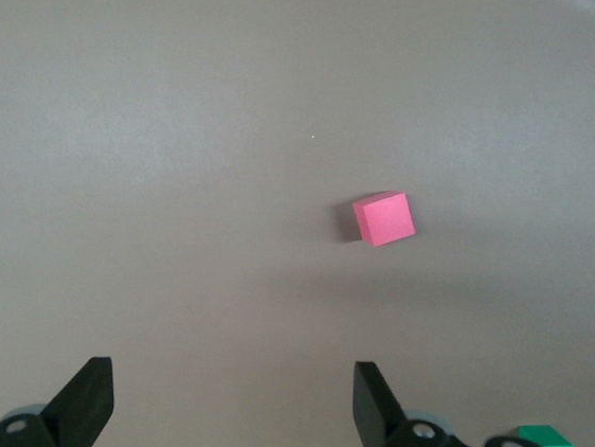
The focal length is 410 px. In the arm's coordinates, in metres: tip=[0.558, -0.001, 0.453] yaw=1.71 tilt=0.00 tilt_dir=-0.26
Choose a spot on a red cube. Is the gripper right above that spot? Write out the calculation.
Red cube: pixel (382, 219)
Spot straight below the gripper: (253, 242)
Error right in the picture ≈ 0.176 m
Error up in the picture ≈ 0.036 m
Picture right, in the arm's axes = (cos(yaw), sin(yaw)) = (cos(1.71), sin(1.71)) = (-0.139, 0.990)
Picture up, in the arm's axes = (-sin(yaw), cos(yaw)) = (-0.990, -0.139)
Move = error right × picture right + error up × picture up = 0.176 × (-0.139, 0.990) + 0.036 × (-0.990, -0.139) = (-0.060, 0.169) m
Target = tip + move = (0.558, -0.001) + (-0.060, 0.169) = (0.498, 0.168) m
Distance to move = √((-0.060)² + 0.169²) = 0.179 m
Lined up (within 0.02 m)? 0.179 ≥ 0.02, so no
